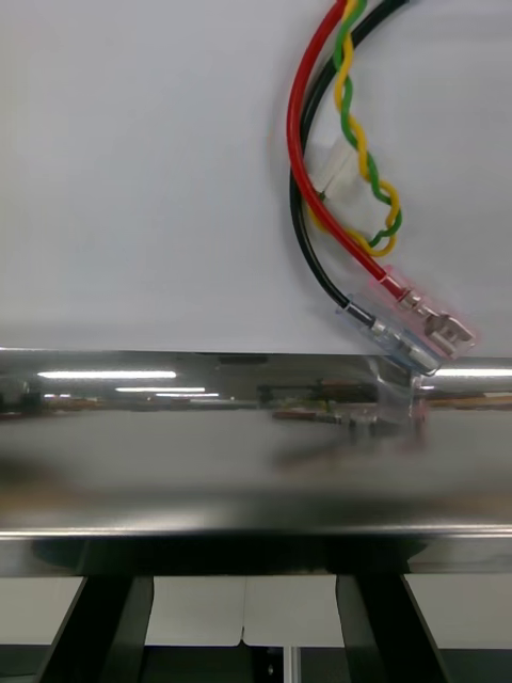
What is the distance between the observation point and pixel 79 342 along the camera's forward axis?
0.083m

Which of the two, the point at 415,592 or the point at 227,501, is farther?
the point at 415,592

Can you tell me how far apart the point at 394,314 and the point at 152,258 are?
0.149 ft

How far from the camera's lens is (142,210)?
0.071 meters

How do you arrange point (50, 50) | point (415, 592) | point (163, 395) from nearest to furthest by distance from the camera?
1. point (50, 50)
2. point (163, 395)
3. point (415, 592)

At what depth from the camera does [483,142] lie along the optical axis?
0.220 feet

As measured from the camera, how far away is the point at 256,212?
7.2 centimetres

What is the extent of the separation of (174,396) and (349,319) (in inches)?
1.44

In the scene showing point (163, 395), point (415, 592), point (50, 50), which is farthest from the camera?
point (415, 592)

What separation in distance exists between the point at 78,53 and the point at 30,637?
0.537ft

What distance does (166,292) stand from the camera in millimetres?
78

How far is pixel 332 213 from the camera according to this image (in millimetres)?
71

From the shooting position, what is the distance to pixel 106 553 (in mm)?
66

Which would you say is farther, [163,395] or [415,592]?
[415,592]

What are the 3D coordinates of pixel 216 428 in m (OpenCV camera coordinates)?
(-0.006, 0.017, 0.080)

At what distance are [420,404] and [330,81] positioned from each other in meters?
0.061

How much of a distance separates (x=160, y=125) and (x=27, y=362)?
5.1 centimetres

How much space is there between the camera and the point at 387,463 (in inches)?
3.02

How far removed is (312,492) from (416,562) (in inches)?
0.78

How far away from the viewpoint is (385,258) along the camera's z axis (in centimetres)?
7.5

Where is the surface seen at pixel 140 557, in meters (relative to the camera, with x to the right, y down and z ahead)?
(-0.017, 0.035, 0.067)

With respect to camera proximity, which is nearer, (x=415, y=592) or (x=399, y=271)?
(x=399, y=271)

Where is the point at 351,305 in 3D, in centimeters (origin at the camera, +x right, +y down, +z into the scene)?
(1.9, -0.6, 7.7)
